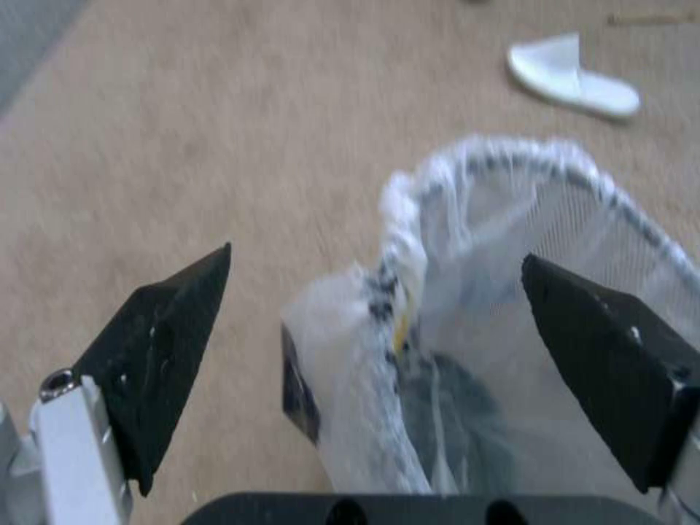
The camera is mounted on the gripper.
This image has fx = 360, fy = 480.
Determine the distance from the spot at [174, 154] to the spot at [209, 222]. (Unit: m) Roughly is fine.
roughly 0.11 m
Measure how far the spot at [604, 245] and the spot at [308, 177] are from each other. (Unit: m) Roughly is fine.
roughly 0.39 m
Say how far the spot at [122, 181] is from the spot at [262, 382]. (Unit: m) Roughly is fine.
roughly 0.31 m
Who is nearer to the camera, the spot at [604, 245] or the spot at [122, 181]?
the spot at [604, 245]
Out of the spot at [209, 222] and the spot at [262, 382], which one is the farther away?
the spot at [209, 222]
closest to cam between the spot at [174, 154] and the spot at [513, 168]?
the spot at [513, 168]
